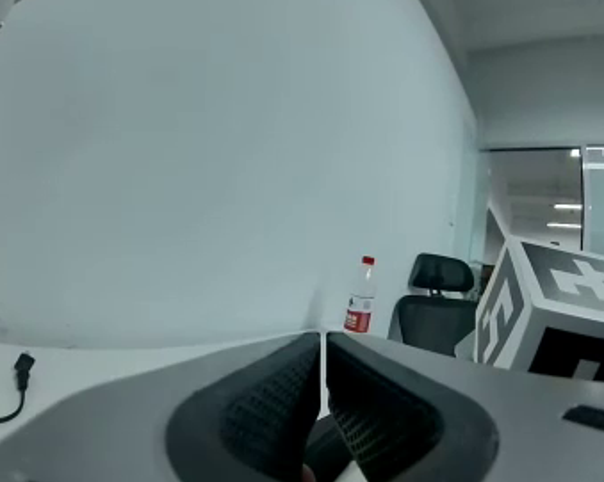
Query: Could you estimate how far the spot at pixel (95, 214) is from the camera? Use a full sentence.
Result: From where the picture was taken, the spot at pixel (95, 214) is about 35.9 centimeters away.
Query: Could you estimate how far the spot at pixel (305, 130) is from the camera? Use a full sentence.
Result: The spot at pixel (305, 130) is at a depth of 62.5 centimeters.
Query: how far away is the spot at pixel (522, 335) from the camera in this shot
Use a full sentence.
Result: The z-distance from the camera to the spot at pixel (522, 335) is 7.0 centimeters.
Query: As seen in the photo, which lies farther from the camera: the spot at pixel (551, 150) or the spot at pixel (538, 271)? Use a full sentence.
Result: Seen from the camera, of the spot at pixel (551, 150) and the spot at pixel (538, 271) the further one is the spot at pixel (551, 150).
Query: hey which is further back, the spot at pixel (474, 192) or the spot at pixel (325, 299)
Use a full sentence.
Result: Of the spot at pixel (474, 192) and the spot at pixel (325, 299), the more remote from the camera is the spot at pixel (474, 192).
